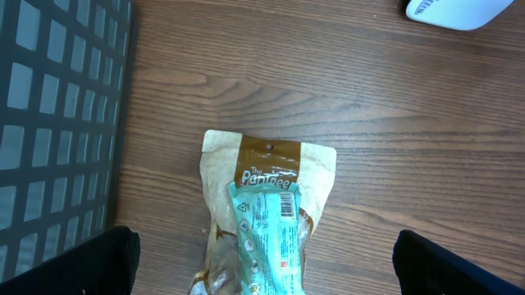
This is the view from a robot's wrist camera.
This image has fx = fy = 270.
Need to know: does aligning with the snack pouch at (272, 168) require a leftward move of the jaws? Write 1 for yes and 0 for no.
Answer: 0
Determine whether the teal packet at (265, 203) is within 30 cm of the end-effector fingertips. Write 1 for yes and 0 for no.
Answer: 1
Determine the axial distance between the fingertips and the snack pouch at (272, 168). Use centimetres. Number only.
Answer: 18.1
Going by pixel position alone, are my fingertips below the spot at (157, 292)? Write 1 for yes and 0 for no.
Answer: 0
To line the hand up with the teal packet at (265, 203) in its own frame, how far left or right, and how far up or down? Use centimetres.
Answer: right 0.3 and down 9.5
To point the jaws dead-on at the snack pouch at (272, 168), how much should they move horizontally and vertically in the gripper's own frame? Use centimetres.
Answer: right 1.1 and down 7.6
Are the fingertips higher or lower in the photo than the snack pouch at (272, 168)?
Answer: lower
